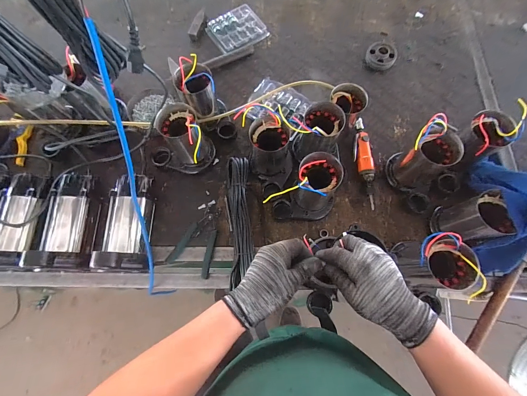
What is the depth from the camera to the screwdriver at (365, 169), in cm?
73.3
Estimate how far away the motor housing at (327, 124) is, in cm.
66.9
